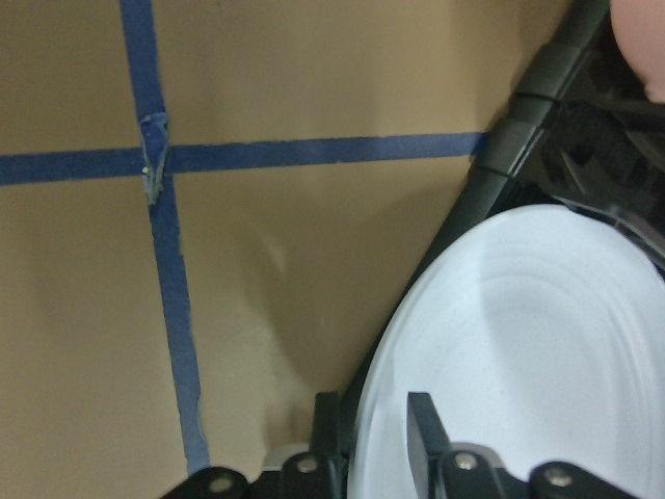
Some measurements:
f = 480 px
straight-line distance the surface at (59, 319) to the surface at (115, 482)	74 millimeters.
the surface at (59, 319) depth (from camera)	172 millimeters.
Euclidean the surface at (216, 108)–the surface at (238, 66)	17 millimeters.
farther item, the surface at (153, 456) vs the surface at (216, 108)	The surface at (153, 456).
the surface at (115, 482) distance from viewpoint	195 millimeters.
